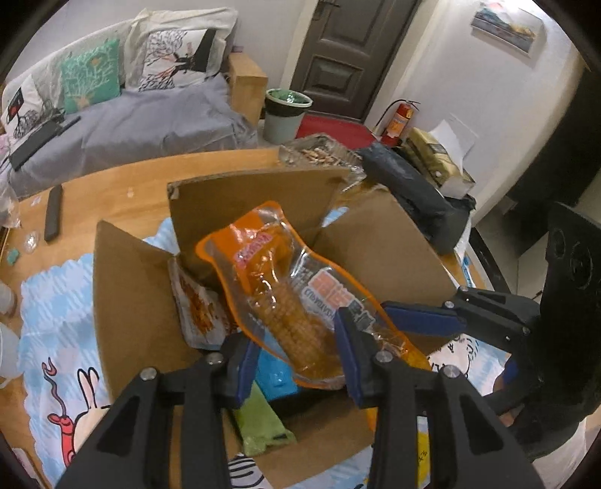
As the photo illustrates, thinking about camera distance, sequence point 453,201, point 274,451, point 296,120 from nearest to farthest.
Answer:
point 274,451 < point 453,201 < point 296,120

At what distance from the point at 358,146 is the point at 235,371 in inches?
74.84

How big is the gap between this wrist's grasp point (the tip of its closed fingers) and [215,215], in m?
0.085

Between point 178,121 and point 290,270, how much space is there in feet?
2.934

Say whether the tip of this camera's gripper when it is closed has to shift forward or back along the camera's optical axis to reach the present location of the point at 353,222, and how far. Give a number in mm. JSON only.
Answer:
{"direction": "forward", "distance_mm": 74}

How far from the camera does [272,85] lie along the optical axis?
50.44 inches

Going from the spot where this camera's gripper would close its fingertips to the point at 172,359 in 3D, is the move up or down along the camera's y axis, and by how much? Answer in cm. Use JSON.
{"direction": "down", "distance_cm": 2.5}

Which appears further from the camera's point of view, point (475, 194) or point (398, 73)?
point (398, 73)

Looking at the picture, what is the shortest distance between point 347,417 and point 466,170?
5.957ft

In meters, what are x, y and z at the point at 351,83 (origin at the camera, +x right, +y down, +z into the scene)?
(0.455, -1.517, 1.591)

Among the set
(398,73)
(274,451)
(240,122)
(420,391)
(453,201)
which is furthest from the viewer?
(398,73)

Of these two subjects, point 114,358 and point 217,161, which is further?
point 217,161

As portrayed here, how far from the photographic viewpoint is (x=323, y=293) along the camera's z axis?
0.122 metres

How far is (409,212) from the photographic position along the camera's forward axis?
1.307 feet

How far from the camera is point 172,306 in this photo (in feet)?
0.439

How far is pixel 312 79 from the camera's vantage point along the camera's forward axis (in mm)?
1492

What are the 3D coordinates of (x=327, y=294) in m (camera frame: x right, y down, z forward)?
(0.015, 0.022, 0.123)

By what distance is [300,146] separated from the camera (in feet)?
1.492

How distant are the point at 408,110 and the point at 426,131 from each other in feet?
0.752

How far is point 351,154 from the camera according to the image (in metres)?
0.486

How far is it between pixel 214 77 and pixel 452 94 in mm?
1676

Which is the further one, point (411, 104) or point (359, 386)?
point (411, 104)

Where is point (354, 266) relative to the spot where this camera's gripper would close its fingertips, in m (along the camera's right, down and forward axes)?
(0.048, -0.024, 0.069)

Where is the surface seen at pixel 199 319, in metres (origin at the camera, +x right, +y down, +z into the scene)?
(-0.078, 0.050, 0.161)

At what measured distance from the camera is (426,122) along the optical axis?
146.2 cm

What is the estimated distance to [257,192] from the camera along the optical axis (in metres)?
0.146

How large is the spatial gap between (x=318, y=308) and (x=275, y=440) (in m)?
0.092
